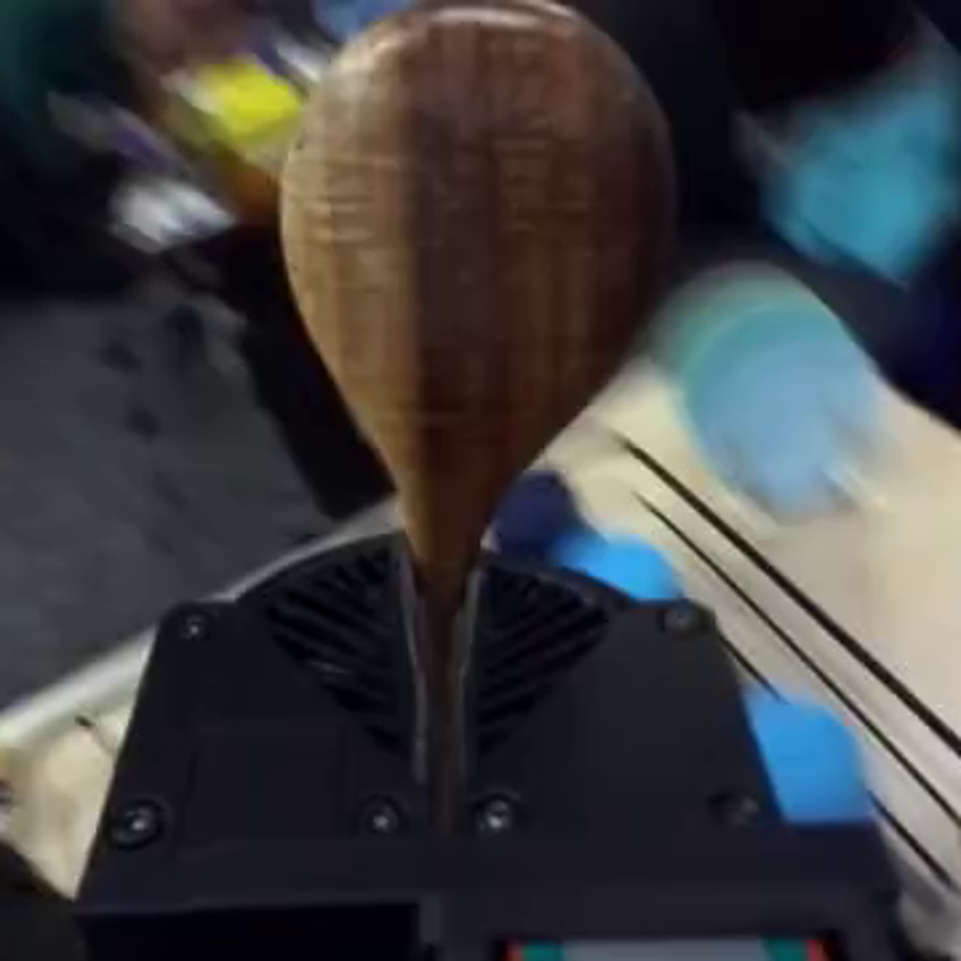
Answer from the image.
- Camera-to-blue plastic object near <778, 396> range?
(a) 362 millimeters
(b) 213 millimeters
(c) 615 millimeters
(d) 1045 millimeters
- (c)
